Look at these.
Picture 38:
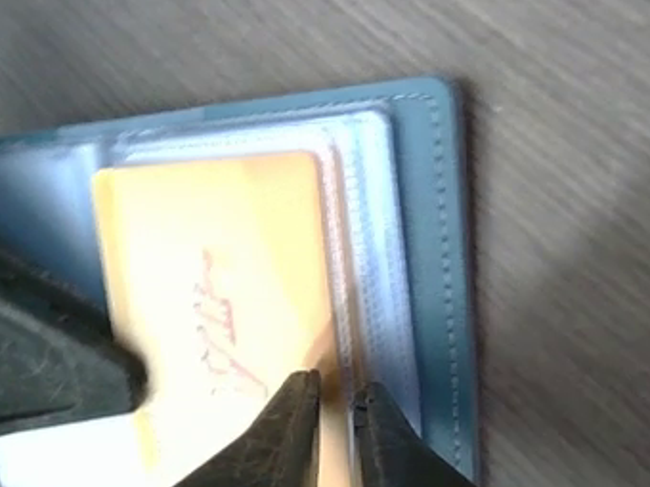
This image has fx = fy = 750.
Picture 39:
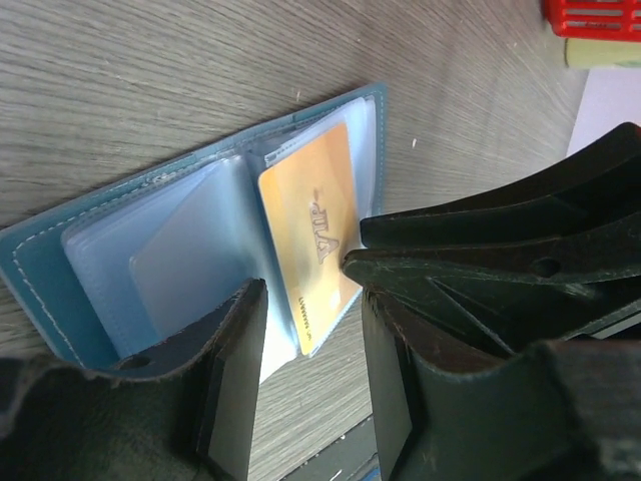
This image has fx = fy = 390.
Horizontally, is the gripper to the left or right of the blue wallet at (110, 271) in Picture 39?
right
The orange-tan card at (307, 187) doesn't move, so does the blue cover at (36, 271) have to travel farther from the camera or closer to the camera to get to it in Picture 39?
farther
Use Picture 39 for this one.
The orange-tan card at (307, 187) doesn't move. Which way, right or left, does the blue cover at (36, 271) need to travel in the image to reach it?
right
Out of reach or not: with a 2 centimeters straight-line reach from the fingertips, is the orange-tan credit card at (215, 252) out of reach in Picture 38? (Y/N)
Y
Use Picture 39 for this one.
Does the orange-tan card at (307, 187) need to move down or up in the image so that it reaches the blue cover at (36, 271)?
down
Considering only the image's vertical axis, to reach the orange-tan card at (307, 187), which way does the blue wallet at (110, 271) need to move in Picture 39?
up
